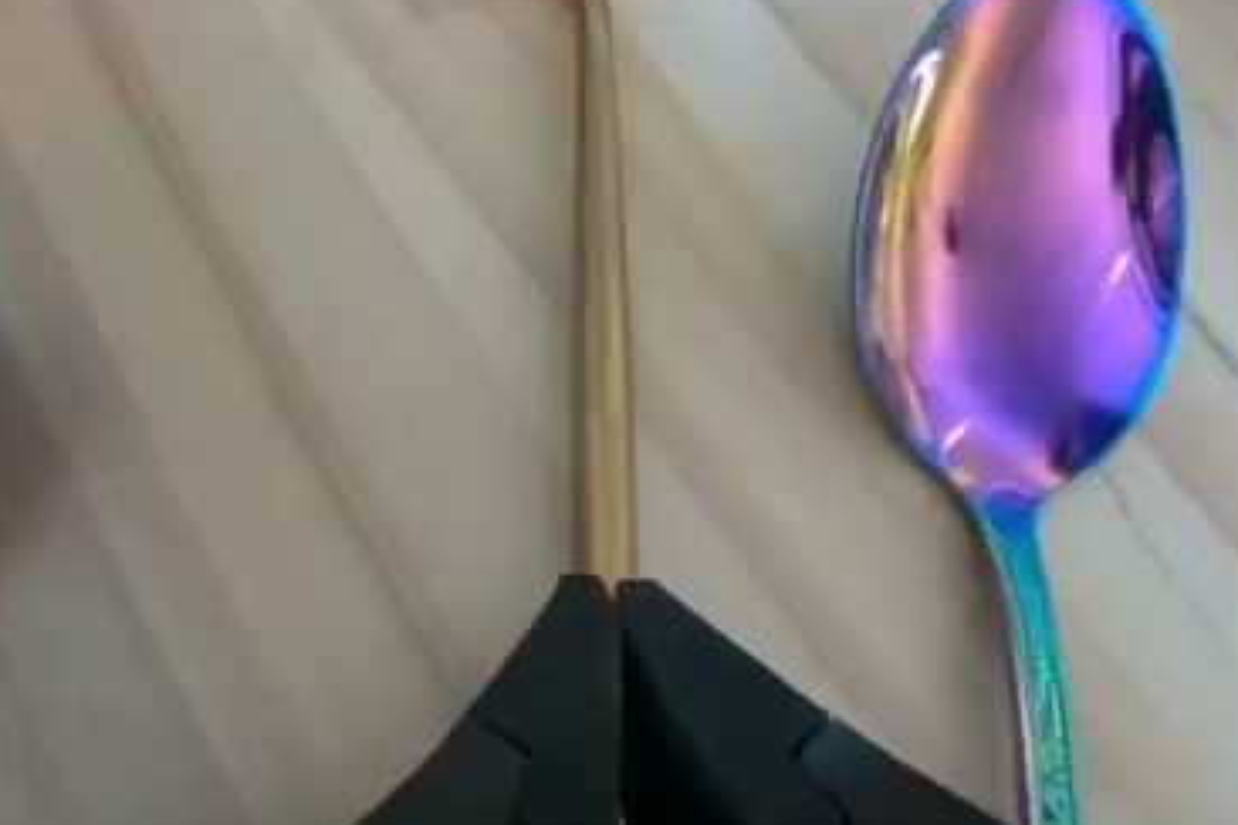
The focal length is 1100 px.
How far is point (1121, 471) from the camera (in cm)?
13.5
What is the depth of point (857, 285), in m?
0.129
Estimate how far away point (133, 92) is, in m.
0.133
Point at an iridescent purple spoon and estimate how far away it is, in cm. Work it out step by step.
Location: (1023, 207)
Edge pixels: (866, 378), (1141, 408)
Span in pixels = √((1141 − 866)² + (408 − 378)²) = 277 px
Physical span ≈ 3.3 cm
Depth = focal length × physical span / span in pixels = 1100 × 3.3 / 277 = 13.1 cm
